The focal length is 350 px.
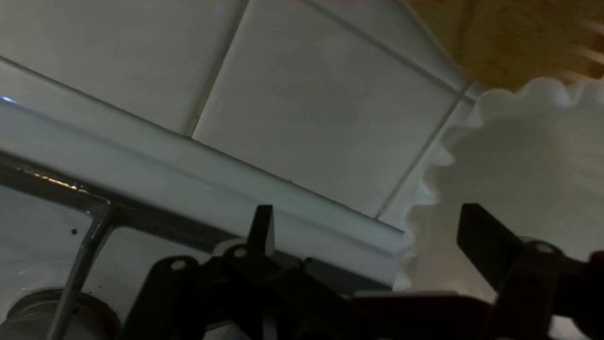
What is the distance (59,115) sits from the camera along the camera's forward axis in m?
0.160

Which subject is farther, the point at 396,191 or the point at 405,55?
the point at 396,191

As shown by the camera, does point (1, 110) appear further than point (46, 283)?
No

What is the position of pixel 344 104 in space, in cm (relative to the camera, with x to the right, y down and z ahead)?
(2.0, -3.4, 17.5)

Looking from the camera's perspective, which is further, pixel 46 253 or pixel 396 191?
pixel 46 253

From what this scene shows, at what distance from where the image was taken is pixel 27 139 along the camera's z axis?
6.51 inches

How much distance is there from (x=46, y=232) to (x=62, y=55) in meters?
0.127

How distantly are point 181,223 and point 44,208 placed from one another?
9.1 centimetres

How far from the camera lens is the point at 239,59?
0.159 meters

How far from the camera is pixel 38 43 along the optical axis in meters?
0.146

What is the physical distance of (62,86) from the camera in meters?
0.155

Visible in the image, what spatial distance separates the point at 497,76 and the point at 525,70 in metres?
0.014

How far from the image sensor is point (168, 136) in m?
0.170

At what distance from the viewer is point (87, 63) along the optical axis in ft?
0.497

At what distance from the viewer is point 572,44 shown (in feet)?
0.553

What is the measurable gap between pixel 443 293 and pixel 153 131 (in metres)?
0.143

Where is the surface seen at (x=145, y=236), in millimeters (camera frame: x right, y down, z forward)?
(-101, 41, 219)
